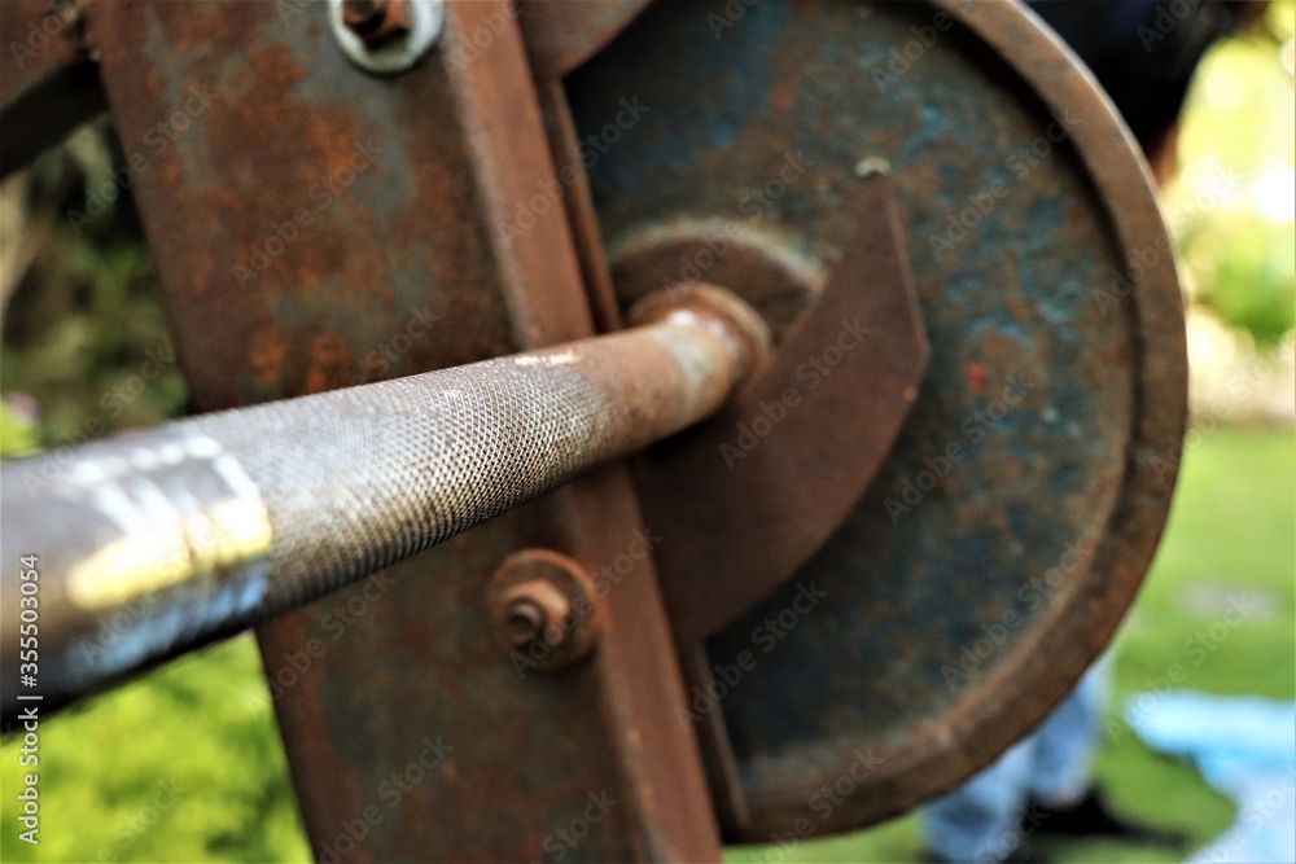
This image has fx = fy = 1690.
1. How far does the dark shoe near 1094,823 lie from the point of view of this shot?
256.7 centimetres
